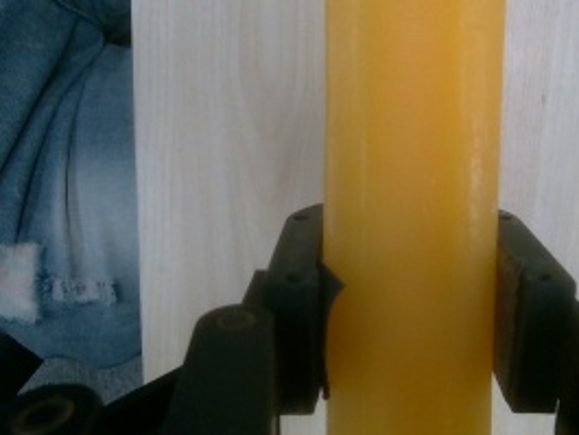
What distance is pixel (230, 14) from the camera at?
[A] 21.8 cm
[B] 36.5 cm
A
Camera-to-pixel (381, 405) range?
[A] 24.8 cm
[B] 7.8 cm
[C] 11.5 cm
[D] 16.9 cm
B
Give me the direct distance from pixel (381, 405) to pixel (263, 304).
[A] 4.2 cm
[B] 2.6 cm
B
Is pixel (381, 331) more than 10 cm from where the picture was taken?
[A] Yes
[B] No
B
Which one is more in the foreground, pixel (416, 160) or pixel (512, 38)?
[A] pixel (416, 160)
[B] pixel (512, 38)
A
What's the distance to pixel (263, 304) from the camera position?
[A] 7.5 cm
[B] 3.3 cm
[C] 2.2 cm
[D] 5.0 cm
A
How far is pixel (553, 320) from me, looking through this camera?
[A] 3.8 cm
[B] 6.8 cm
B
